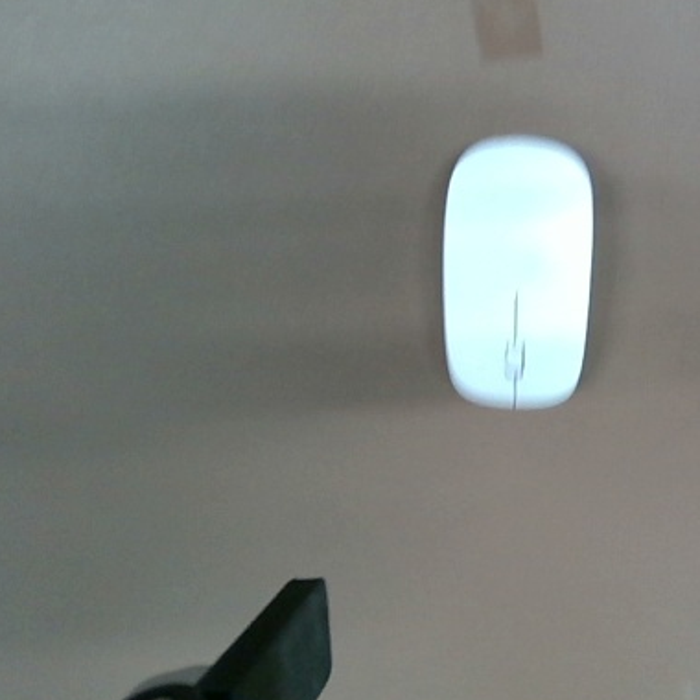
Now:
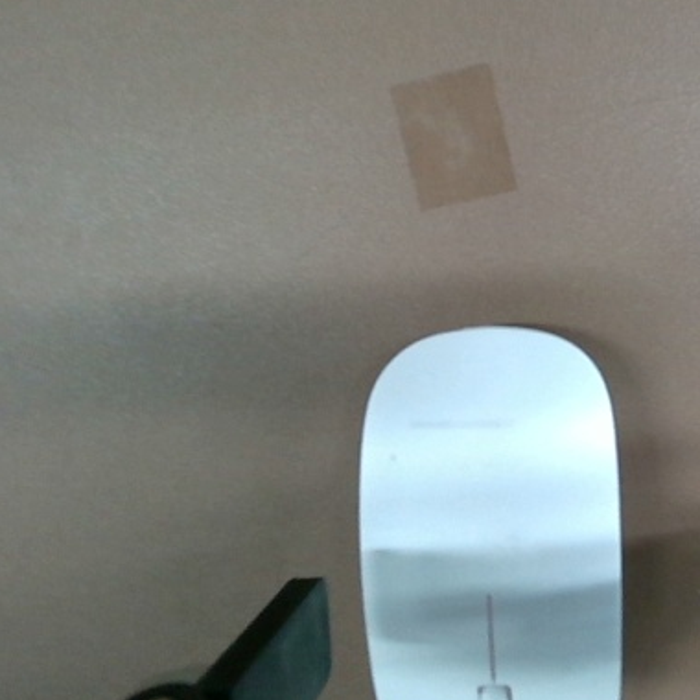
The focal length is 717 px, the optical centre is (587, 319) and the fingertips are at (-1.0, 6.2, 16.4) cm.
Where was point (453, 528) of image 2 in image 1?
[497, 256]
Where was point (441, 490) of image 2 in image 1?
[491, 235]
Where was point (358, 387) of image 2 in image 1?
[440, 169]
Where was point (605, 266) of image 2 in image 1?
[594, 107]
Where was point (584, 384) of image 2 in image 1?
[578, 181]
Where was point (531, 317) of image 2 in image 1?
[547, 136]
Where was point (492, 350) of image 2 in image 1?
[525, 156]
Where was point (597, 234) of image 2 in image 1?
[590, 87]
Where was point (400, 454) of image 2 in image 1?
[469, 211]
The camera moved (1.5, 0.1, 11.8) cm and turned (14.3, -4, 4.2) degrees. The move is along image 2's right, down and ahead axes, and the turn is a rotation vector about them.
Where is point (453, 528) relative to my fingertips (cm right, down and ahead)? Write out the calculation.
Same point in image 1: (497, 256)
Lens distortion: small
With the camera's turn undone = (497, 256) rotated by (-14.3, 4, -4.2) degrees = (549, 441)
Parallax in x = 549 − 453 = 96 px
Pixels from centre = 549 − 587 = -38 px
Depth = (focal length × move right − pixels from centre × move ahead) ÷ parallax = (717 × 1.5 − (-38) × 11.8) ÷ 96 = (1075.5 − (-448.4)) ÷ 96 = 1523.9 ÷ 96 = 15.9 cm
Right of the camera = (x − centre x) × depth ÷ focal length = (453 − 587) × 15.9 ÷ 717 = -3.0 cm
Down from the camera = (y − centre y) × depth ÷ focal length = (528 − 319) × 15.9 ÷ 717 = 4.6 cm
From the fingertips = (right, down, depth) − fingertips = (-3.0, 4.6, 15.9) − (-1.0, 6.2, 16.4) = (-2.0, -1.6, -0.5) cm
Would closing now pinch that exact spot? maybe
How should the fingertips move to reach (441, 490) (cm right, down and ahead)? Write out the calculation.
Same point in image 1: (491, 235)
Lens distortion: small
With the camera's turn undone = (491, 235) rotated by (-14.3, 4, -4.2) degrees = (542, 420)
Parallax in x = 542 − 441 = 101 px
Pixels from centre = 542 − 587 = -45 px
Depth = (focal length × move right − pixels from centre × move ahead) ÷ parallax = (717 × 1.5 − (-45) × 11.8) ÷ 101 = (1075.5 − (-531)) ÷ 101 = 1606.5 ÷ 101 = 15.9 cm
Right of the camera = (x − centre x) × depth ÷ focal length = (441 − 587) × 15.9 ÷ 717 = -3.2 cm
Down from the camera = (y − centre y) × depth ÷ focal length = (490 − 319) × 15.9 ÷ 717 = 3.8 cm
From the fingertips = (right, down, depth) − fingertips = (-3.2, 3.8, 15.9) − (-1.0, 6.2, 16.4) = (-2.2, -2.4, -0.5) cm
Would closing now pinch that exact spot? no
